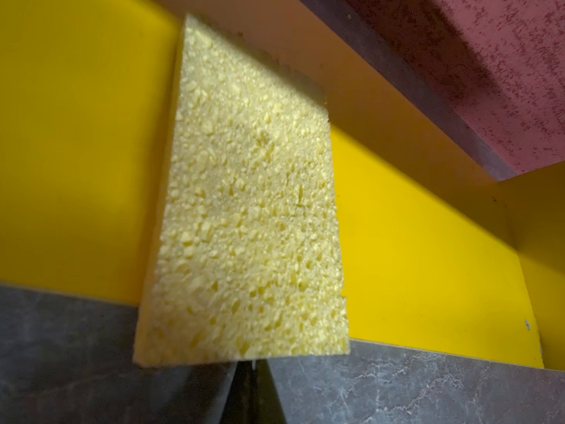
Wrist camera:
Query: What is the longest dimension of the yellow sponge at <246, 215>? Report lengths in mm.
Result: ~114 millimetres
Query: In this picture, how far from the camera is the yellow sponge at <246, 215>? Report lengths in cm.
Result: ~9.1 centimetres
